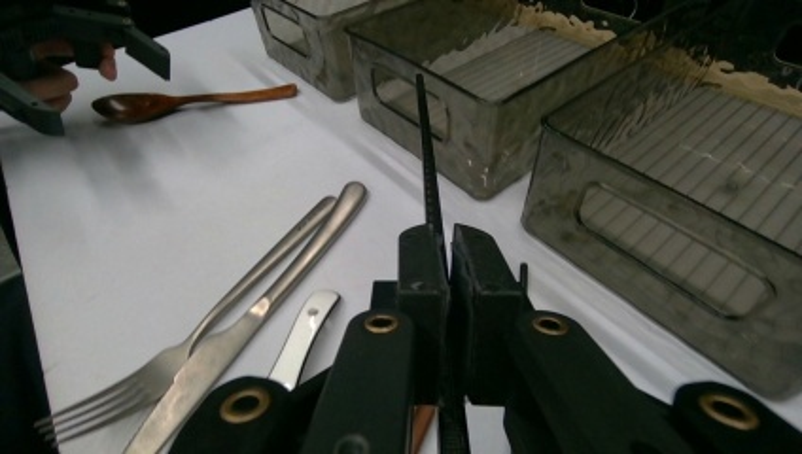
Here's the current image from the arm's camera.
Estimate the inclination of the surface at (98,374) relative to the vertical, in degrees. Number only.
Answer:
90
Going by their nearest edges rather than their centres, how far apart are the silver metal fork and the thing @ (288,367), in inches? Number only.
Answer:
1.5
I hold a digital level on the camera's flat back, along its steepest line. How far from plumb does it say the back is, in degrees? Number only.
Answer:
48
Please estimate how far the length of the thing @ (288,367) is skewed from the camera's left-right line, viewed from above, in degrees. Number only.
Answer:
74
